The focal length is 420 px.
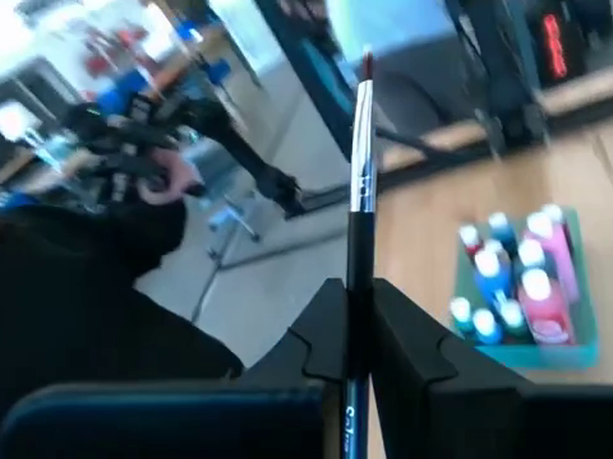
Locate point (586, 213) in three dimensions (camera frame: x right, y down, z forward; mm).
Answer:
(484, -28, 695)

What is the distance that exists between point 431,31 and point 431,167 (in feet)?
2.322

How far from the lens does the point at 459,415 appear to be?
0.050m

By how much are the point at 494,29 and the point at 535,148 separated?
28.3cm

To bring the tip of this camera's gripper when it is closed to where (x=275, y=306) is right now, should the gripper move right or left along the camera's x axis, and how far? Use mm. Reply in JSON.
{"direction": "left", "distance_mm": 185}

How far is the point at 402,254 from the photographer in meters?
0.865

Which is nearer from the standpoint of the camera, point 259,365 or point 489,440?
point 489,440

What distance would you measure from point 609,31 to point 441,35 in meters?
1.906

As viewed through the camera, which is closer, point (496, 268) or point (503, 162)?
point (496, 268)

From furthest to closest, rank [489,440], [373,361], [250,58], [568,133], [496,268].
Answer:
[250,58] → [568,133] → [496,268] → [373,361] → [489,440]

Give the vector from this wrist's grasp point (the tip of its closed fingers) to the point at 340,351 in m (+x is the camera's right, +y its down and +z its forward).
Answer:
(-0.009, 0.002, -0.041)

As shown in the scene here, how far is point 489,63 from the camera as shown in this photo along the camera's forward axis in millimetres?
774

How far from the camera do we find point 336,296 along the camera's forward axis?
0.093 metres

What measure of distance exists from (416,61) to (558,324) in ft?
4.056

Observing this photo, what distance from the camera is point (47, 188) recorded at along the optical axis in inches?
128.57

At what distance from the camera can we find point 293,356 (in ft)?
0.217

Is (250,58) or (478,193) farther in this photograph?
(250,58)

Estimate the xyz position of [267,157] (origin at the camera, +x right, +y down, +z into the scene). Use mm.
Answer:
(-362, -679, 3909)

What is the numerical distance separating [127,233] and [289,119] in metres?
3.841

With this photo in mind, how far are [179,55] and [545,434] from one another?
545.1 centimetres

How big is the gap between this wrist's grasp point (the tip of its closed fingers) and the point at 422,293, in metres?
0.692

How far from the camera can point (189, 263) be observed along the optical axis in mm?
3203

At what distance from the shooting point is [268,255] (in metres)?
2.708

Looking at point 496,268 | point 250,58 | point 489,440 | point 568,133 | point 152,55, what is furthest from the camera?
point 250,58

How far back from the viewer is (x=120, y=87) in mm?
4169

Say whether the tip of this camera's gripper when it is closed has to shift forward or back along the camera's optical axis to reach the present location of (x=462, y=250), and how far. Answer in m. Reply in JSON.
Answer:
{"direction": "forward", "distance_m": 0.598}

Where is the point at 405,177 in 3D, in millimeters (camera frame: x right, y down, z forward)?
(249, -130, 1034)
